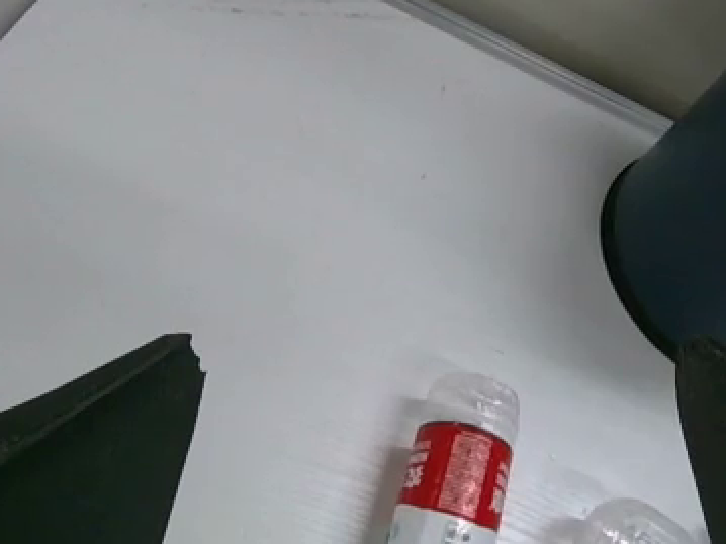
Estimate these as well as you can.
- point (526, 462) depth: 52.0 centimeters.
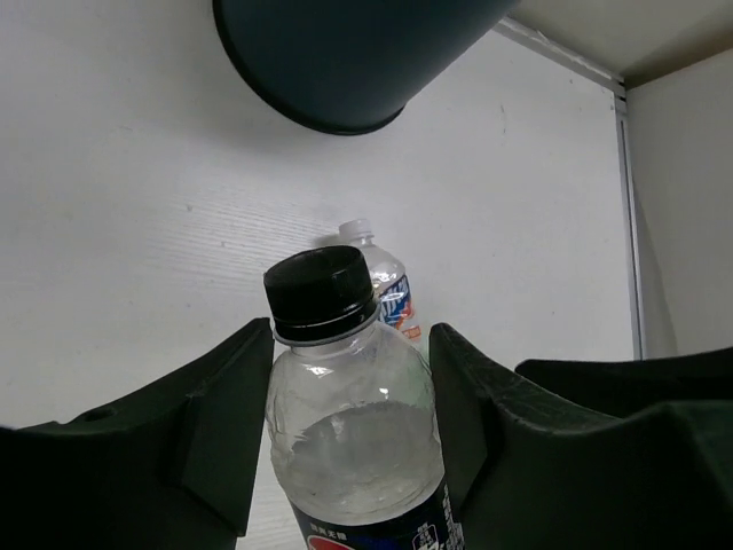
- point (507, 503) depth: 6.9 centimeters.
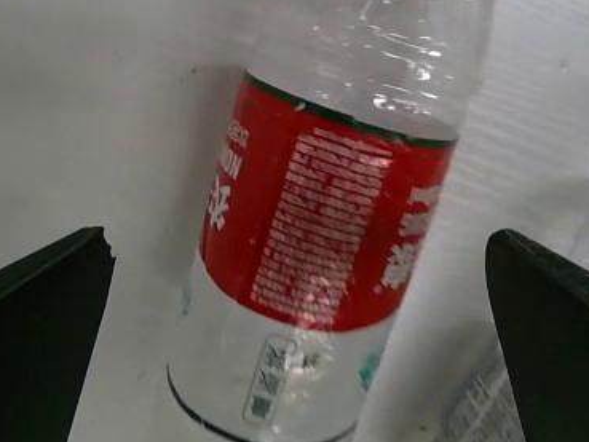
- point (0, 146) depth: 19.7 centimeters.
